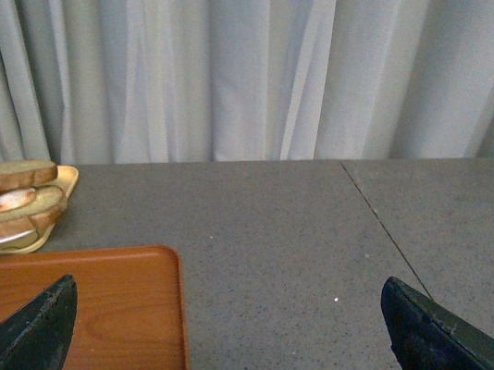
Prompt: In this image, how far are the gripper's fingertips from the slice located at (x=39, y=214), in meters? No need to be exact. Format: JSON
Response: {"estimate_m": 0.41}

